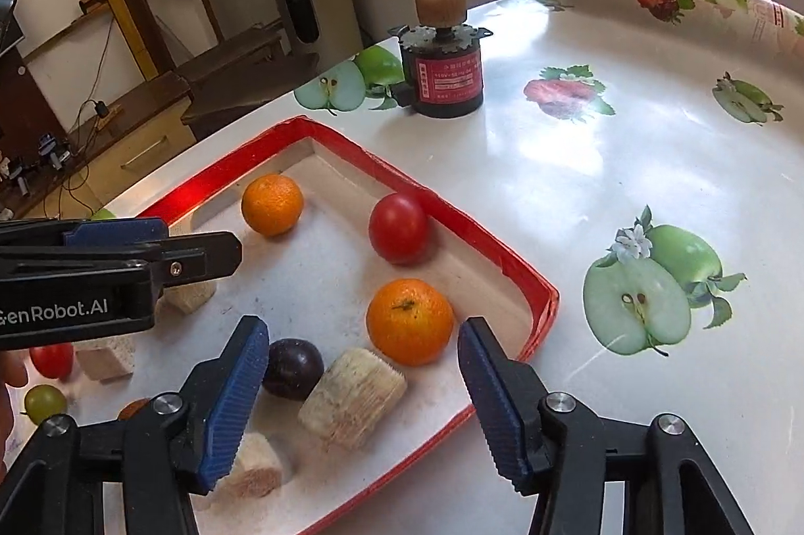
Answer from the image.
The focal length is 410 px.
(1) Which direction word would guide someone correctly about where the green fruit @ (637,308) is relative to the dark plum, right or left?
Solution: right
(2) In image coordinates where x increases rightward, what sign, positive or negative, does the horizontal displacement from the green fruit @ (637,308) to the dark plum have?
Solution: negative
